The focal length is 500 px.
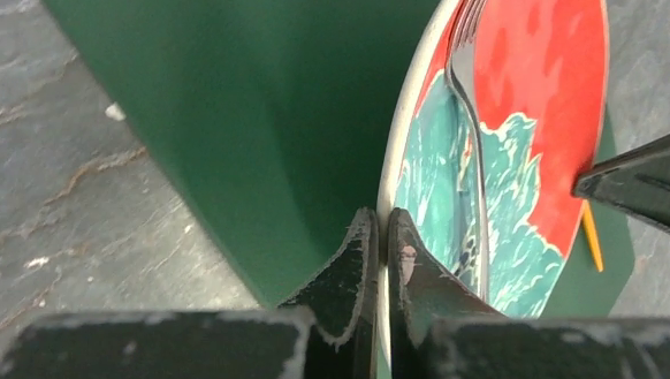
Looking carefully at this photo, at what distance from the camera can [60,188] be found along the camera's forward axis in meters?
0.173

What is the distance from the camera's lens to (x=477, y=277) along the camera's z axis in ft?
0.741

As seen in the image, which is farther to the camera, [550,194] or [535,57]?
[550,194]

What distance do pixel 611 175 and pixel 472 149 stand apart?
5.20 inches

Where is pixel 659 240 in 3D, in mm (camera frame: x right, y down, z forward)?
(333, 53, 477)

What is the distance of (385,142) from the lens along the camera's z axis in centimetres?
24.9

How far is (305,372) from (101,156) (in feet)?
0.542

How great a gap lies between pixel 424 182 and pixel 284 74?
7.9 cm

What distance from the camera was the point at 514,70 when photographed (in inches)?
8.86

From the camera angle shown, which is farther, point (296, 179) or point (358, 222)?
point (296, 179)

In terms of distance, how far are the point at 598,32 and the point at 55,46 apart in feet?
0.816

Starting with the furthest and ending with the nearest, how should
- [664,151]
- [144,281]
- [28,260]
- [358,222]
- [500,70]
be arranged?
[664,151]
[500,70]
[144,281]
[28,260]
[358,222]

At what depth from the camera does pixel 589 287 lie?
399 millimetres

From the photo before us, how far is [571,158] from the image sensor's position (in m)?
0.284

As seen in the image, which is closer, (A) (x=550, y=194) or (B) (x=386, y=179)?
(B) (x=386, y=179)

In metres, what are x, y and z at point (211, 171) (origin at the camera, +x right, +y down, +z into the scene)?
(-0.048, -0.008, 0.201)

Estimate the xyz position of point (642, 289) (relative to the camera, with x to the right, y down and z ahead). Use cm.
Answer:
(30.6, 10.0, 46.7)

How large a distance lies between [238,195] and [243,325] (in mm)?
177

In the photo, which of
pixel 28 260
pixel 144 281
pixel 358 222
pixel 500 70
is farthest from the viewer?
pixel 500 70

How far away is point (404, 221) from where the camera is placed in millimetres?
129

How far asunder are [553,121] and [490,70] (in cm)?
8.0

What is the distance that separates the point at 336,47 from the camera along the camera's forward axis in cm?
22.5

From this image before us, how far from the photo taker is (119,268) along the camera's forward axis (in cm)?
18.8
